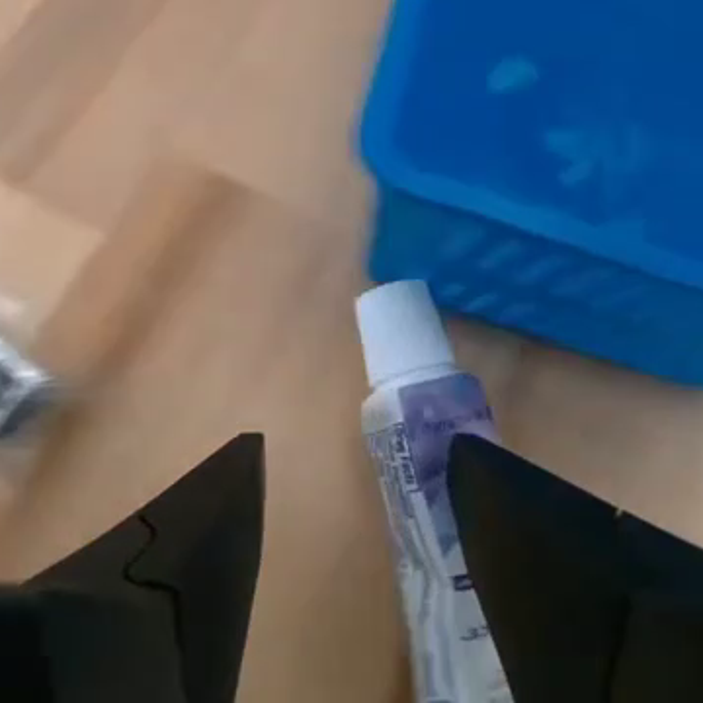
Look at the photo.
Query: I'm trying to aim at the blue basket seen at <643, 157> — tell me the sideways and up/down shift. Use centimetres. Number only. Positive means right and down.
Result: +7.5, -4.9
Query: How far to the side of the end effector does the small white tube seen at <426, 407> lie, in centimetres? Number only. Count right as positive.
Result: +1.1
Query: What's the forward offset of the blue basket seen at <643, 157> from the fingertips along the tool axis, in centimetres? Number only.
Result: 7.0
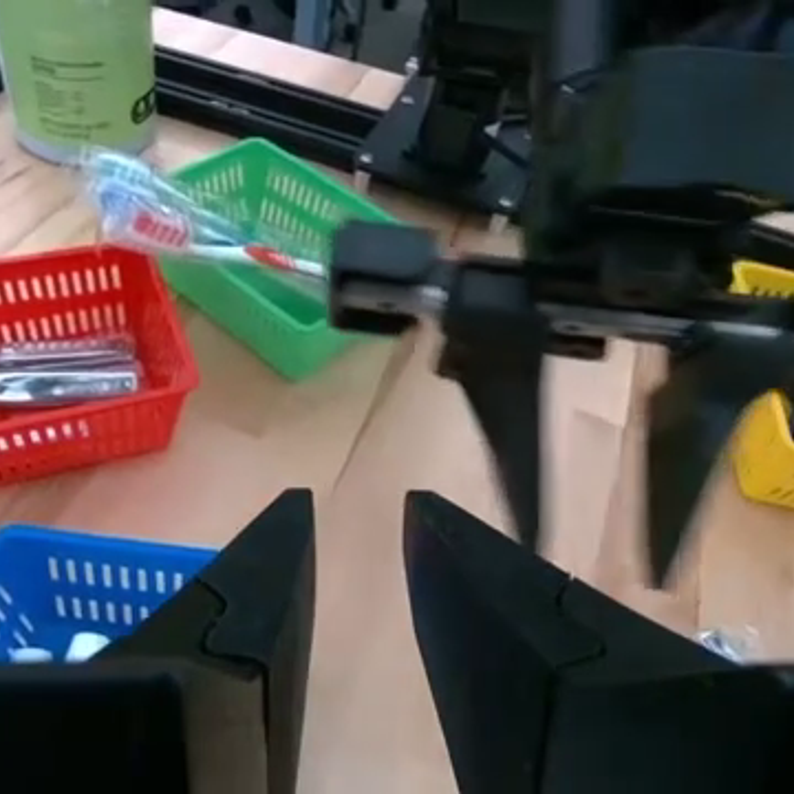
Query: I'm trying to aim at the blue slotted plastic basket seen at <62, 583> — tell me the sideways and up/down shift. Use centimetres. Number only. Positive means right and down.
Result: -10.4, +10.9
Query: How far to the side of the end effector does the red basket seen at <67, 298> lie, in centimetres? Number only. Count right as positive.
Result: -13.7
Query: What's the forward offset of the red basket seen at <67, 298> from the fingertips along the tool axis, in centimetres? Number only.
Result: 29.1
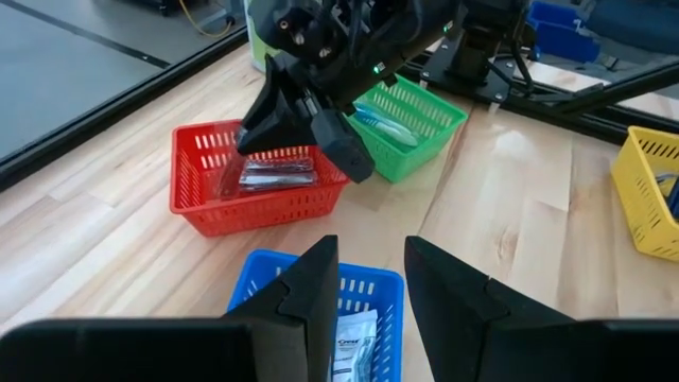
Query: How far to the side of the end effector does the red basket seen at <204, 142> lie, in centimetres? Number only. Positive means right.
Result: -15.3
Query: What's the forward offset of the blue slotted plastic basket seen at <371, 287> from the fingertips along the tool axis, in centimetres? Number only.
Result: 12.0
